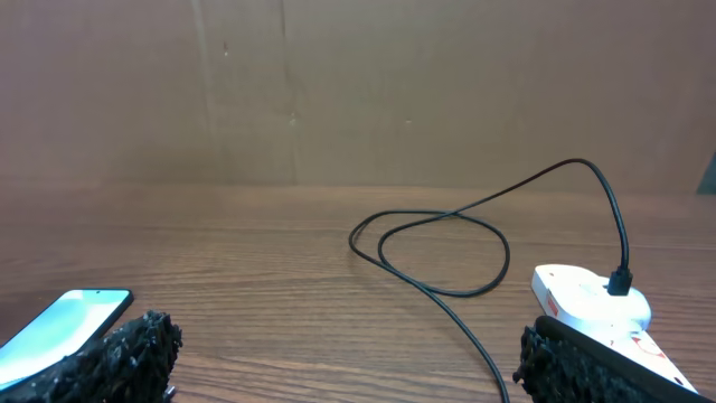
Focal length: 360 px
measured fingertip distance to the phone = 14.7 inches
